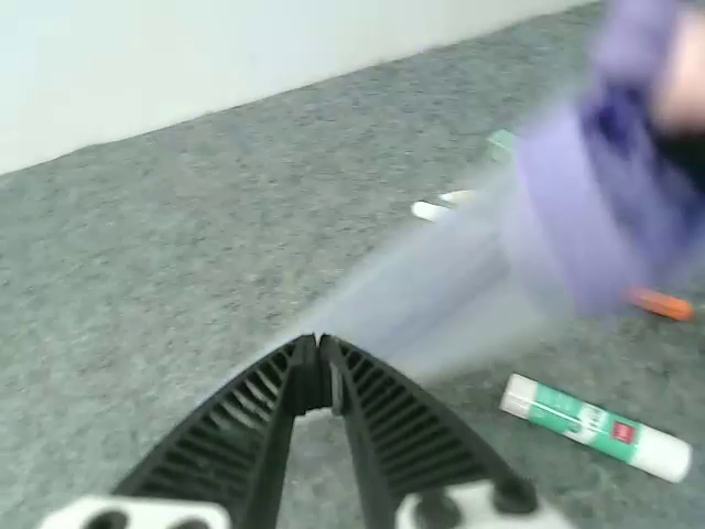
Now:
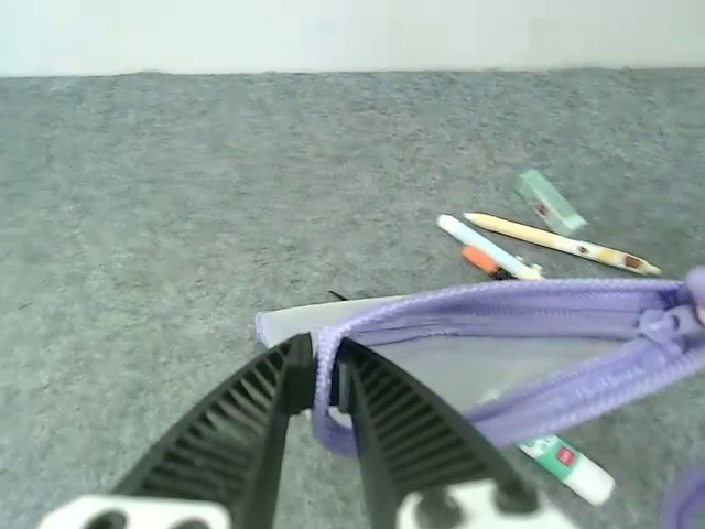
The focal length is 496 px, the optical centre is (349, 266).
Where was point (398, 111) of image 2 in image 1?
[345, 115]
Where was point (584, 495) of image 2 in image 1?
[659, 473]
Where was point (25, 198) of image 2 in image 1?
out of view
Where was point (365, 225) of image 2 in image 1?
[336, 237]
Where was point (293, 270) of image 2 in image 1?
[268, 305]
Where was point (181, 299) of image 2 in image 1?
[152, 368]
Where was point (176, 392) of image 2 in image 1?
hidden
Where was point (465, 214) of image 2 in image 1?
[440, 196]
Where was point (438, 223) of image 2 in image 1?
[414, 212]
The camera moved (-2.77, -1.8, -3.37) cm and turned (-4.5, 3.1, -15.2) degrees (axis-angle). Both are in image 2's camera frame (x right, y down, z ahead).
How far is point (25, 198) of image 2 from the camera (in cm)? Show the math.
Match in image 1: out of view, so can't triangulate
Depth: about 32.7 cm
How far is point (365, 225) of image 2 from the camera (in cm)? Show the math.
Match in image 1: (336, 237)
Lens distortion: small
Without the rotation = (336, 237) rotated by (4.5, -3.1, 15.2) degrees = (323, 192)
Parallax in x = 323 - 365 = -42 px
Pixels from centre = 323 - 349 = -26 px
Depth = (focal length * move right - pixels from centre * move ahead) / parallax = (496 * (-2.77) - (-26) * (-3.37)) / (-42) = (-1373.92 - 87.62) / (-42) = -1461.54 / (-42) = 34.8 cm
